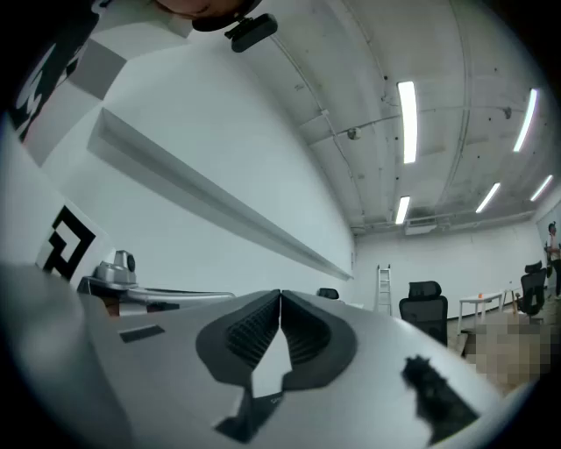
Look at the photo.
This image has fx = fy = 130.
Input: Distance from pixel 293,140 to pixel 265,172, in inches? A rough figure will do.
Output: ~35 inches.
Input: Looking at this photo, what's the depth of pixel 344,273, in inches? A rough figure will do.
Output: ~110 inches.
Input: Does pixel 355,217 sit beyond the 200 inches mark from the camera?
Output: No.
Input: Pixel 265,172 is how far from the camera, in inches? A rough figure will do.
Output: ~40 inches.
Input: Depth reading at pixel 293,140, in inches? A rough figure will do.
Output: ~61 inches.
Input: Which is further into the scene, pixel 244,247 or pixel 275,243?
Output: Pixel 275,243.
